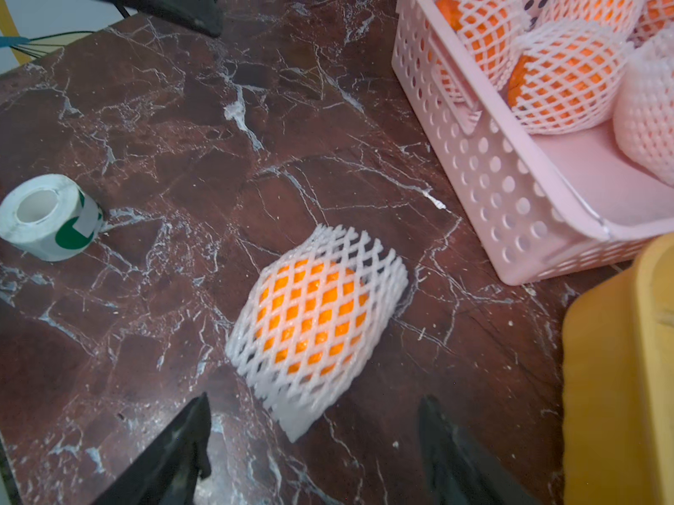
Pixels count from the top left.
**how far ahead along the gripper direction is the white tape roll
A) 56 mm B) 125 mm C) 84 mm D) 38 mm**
B) 125 mm

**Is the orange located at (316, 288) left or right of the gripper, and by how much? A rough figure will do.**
2 mm to the right

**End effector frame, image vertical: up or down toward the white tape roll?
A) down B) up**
B) up

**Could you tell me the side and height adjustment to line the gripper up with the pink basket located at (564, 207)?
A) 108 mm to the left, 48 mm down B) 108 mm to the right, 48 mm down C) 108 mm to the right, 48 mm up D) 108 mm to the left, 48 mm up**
C) 108 mm to the right, 48 mm up

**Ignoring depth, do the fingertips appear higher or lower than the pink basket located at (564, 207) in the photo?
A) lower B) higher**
A) lower

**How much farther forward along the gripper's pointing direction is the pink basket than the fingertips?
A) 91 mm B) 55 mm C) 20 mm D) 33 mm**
B) 55 mm

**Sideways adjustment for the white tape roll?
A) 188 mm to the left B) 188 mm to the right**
A) 188 mm to the left

